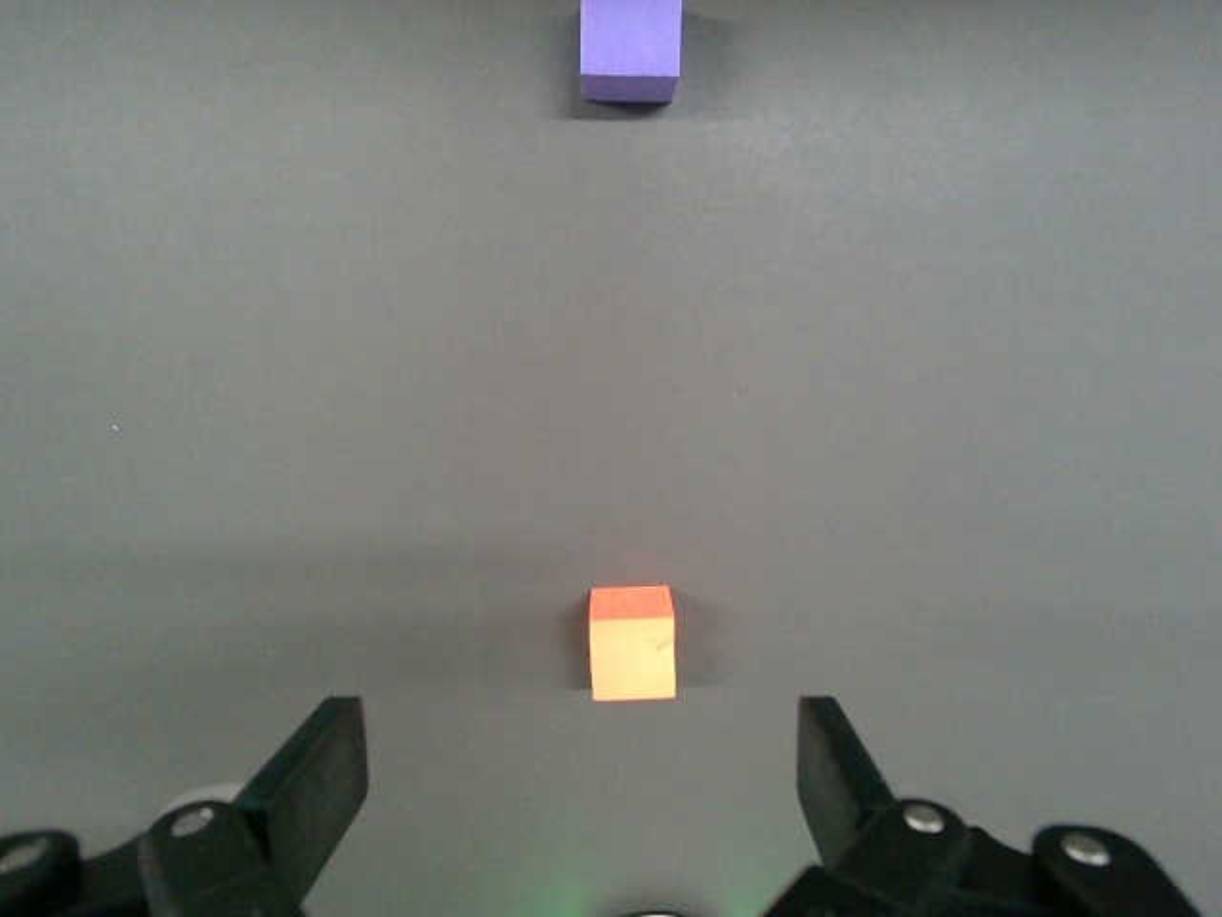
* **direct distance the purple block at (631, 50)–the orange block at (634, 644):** 39.0 cm
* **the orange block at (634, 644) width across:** 6.3 cm
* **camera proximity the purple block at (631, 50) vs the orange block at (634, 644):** The purple block
